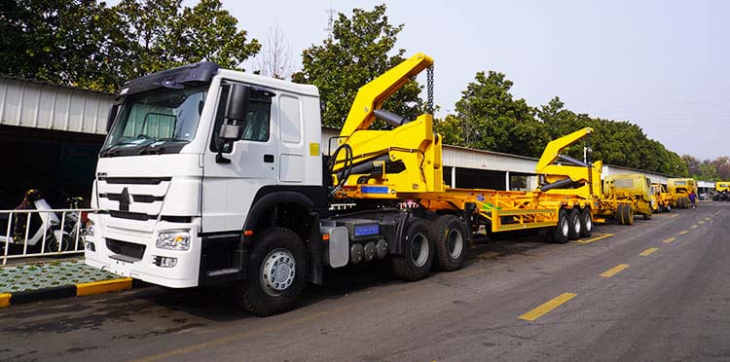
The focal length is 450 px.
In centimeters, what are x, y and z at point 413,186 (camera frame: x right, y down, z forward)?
(82, 9, 762)

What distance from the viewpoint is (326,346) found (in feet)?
14.0

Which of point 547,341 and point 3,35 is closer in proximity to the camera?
point 547,341

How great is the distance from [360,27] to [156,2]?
9.12m

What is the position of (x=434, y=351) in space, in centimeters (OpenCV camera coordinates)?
(64, 158, 412)

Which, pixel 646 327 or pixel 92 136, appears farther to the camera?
pixel 92 136

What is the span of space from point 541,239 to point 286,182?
10667 mm

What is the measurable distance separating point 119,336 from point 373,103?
5606 millimetres

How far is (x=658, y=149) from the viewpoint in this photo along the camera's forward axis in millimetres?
67875

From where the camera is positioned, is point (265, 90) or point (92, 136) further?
point (92, 136)

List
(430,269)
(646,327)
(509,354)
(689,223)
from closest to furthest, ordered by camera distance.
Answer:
(509,354) < (646,327) < (430,269) < (689,223)

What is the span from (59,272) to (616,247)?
12.6 meters

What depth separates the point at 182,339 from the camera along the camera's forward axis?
4504mm

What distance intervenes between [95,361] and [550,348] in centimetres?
412

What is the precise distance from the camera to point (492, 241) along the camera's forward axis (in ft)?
43.5

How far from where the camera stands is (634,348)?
425 cm

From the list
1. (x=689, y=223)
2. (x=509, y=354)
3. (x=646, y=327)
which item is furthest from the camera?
(x=689, y=223)

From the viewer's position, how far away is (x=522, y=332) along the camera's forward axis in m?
4.72

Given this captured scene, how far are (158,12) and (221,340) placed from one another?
1742 cm

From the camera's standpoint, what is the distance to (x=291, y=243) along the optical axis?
5.45m

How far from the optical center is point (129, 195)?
16.5ft

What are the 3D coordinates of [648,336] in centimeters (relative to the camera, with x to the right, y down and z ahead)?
(294, 161, 463)

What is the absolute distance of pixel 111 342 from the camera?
14.5 ft
